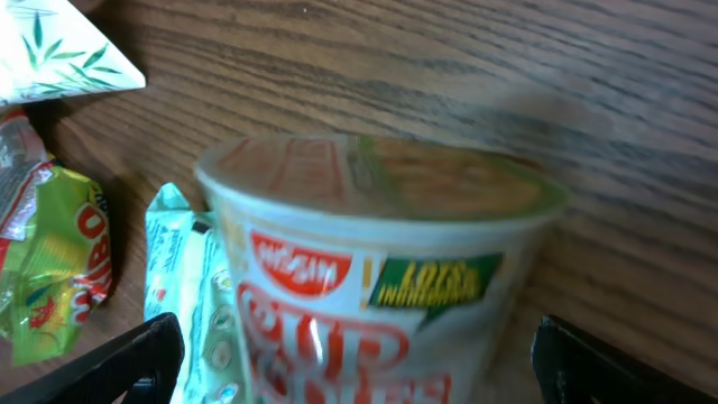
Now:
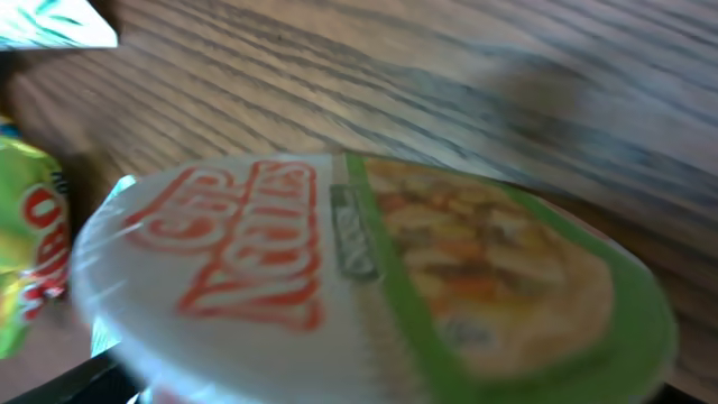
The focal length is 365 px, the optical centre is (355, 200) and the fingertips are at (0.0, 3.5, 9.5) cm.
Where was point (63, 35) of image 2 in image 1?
[104, 82]
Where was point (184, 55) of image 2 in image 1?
[200, 88]
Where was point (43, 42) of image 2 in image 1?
[88, 88]
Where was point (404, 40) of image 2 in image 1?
[367, 61]
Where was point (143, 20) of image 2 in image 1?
[165, 65]
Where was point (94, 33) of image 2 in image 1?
[128, 78]
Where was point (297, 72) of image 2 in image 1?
[290, 92]
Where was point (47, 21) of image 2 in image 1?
[92, 72]
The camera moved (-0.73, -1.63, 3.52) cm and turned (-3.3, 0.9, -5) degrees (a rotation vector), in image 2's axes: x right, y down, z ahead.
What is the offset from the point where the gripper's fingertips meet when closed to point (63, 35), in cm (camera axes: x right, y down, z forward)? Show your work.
Match in image 1: (104, 82)
Lens distortion: small
With the camera's turn undone = (104, 82) rotated by (3.3, -0.9, 5) degrees = (102, 34)
Disparity in x = 102 - 63 = 39 px
Pixels from centre = 102 - 355 = -253 px
Depth = (focal length · move right - pixels from centre · move ahead) / disparity = (365 · (-0.73) - (-253) · 3.52) / 39 = (-266.45 - (-890.56)) / 39 = 624.11 / 39 = 16.0 cm
Right of the camera ≈ -13.0 cm
Down from the camera ≈ -7.3 cm
Offset = (right, down, depth) - fingertips = (-13.0, -7.3, 16.0) - (0.0, 3.5, 9.5) = (-13.0, -10.8, 6.5) cm
Between the fingers? no
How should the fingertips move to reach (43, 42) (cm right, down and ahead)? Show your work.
Match in image 1: (88, 88)
Lens distortion: small
With the camera's turn undone = (88, 88) rotated by (3.3, -0.9, 5) degrees = (85, 39)
Disparity in x = 85 - 43 = 42 px
Pixels from centre = 85 - 355 = -270 px
Depth = (focal length · move right - pixels from centre · move ahead) / disparity = (365 · (-0.73) - (-270) · 3.52) / 42 = (-266.45 - (-950.4)) / 42 = 683.95 / 42 = 16.3 cm
Right of the camera ≈ -14.1 cm
Down from the camera ≈ -7.2 cm
Offset = (right, down, depth) - fingertips = (-14.1, -7.2, 16.3) - (0.0, 3.5, 9.5) = (-14.1, -10.7, 6.8) cm
Between the fingers? no
